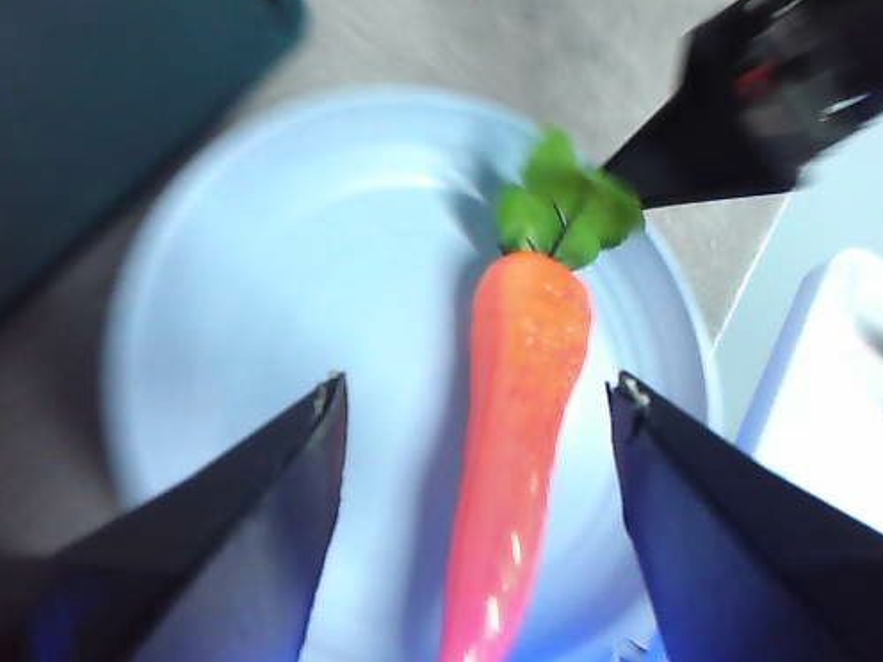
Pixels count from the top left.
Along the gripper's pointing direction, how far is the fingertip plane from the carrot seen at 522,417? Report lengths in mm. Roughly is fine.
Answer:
131 millimetres
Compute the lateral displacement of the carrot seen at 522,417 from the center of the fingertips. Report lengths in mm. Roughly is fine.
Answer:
right 15 millimetres
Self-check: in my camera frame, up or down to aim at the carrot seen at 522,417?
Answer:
down
